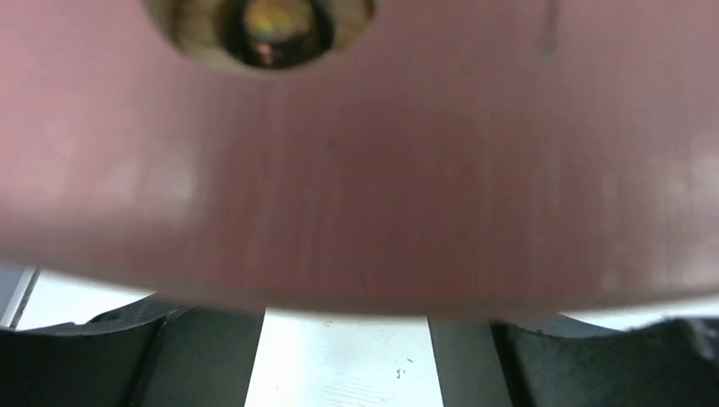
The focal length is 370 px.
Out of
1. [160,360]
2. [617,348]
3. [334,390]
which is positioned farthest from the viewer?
[334,390]

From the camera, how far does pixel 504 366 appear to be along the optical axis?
0.214 feet

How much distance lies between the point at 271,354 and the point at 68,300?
207mm

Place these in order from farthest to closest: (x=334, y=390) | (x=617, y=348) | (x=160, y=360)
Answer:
(x=334, y=390) → (x=160, y=360) → (x=617, y=348)

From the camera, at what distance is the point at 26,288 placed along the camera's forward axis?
359mm

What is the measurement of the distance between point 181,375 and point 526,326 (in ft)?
0.234

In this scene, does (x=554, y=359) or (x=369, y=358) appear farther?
(x=369, y=358)

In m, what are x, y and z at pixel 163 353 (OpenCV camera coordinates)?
(-0.036, 0.027, 0.068)

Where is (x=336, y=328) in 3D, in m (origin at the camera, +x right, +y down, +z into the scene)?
(-0.021, 0.117, 0.358)

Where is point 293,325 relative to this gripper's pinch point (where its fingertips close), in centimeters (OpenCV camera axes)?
(-5.7, 9.7, 20.7)

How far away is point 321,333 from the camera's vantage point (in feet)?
1.168

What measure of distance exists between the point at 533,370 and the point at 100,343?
6.4cm

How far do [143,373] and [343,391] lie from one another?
318mm

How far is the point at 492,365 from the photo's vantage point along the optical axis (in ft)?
0.235

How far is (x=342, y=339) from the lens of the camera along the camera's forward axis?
0.356 meters

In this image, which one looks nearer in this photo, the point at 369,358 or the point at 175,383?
the point at 175,383

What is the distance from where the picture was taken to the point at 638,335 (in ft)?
0.125

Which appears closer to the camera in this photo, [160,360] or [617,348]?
[617,348]

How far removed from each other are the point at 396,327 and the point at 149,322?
0.316 metres

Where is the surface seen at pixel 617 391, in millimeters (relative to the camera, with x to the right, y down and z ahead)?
(30, 21, 42)

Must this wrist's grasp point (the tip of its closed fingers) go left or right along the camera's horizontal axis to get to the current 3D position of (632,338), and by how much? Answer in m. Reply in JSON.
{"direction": "right", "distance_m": 0.035}

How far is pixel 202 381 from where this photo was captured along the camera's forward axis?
3.37 inches

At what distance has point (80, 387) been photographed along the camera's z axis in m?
0.053

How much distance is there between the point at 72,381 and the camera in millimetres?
51

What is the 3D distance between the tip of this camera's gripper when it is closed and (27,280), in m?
0.391

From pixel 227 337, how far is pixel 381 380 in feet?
0.921

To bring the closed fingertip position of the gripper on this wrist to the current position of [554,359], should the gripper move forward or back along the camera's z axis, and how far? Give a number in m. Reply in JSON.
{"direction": "back", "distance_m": 0.100}
